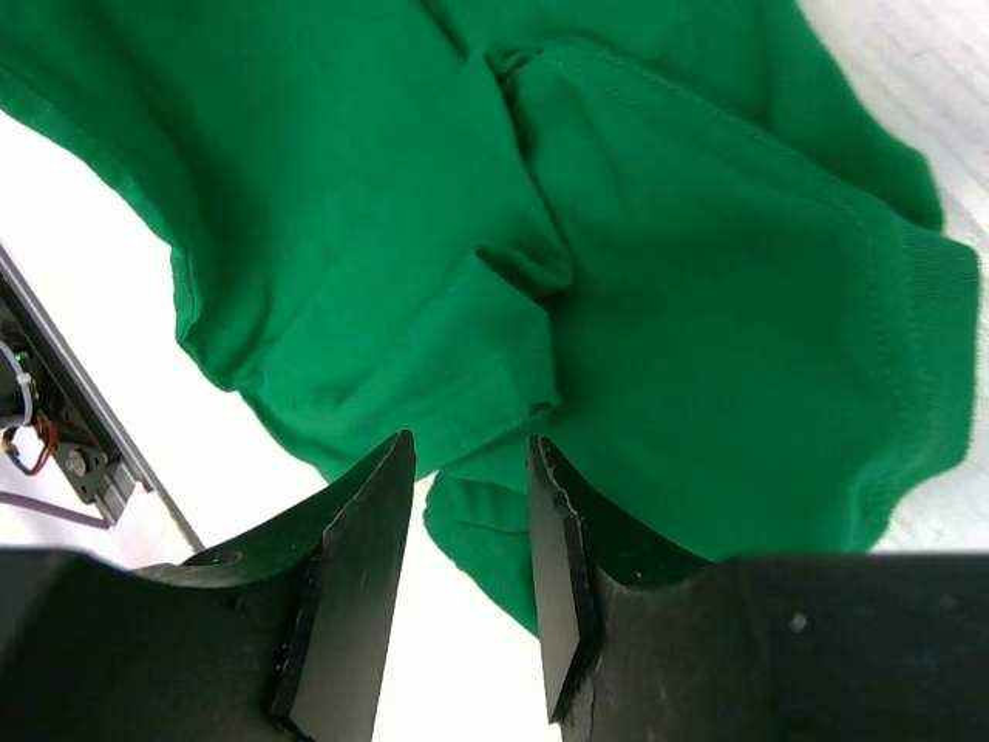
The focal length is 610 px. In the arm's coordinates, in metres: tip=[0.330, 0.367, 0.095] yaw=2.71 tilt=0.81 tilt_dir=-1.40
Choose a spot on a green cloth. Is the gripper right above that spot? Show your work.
Green cloth: pixel (623, 228)
Where the gripper would land: (527, 415)
Gap right in the image ≈ 0.022 m
Gap up in the image ≈ 0.053 m
Image right, in the arm's axes = (cos(yaw), sin(yaw)) = (cos(2.71), sin(2.71)) = (-0.908, 0.418)
Image up, in the arm's axes = (-sin(yaw), cos(yaw)) = (-0.418, -0.908)
Move = gap right × image right + gap up × image up = 0.022 × (-0.908, 0.418) + 0.053 × (-0.418, -0.908) = (-0.042, -0.039) m
Target = tip + move = (0.330, 0.367) + (-0.042, -0.039) = (0.288, 0.328) m
Length of the move = √((-0.042)² + (-0.039)²) = 0.057 m
Lined up (within 0.02 m)? 0.057 ≥ 0.02, so no
